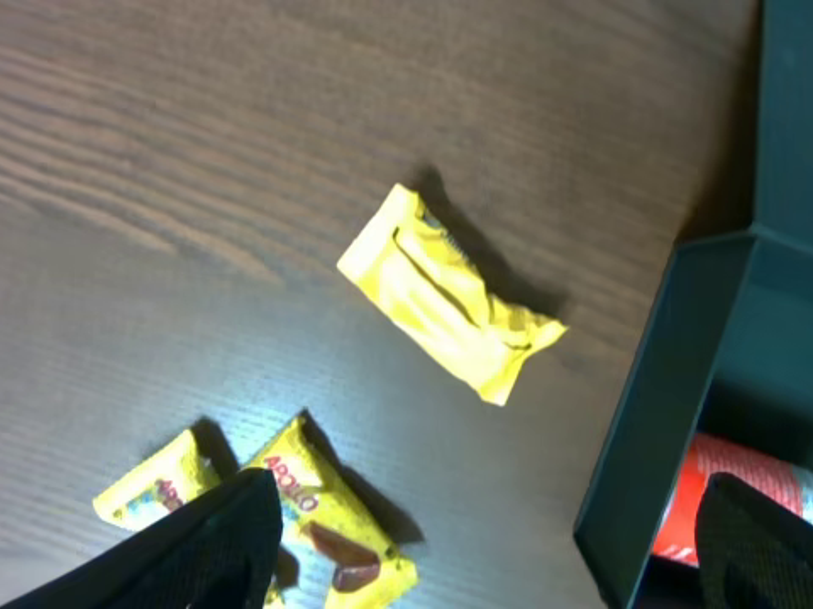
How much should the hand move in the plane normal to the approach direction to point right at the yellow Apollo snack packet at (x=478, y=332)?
left: 0.3 cm and down: 6.2 cm
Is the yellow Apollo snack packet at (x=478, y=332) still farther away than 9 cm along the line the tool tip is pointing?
yes
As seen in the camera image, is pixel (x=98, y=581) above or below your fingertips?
below
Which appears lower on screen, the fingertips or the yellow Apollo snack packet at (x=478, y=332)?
the fingertips
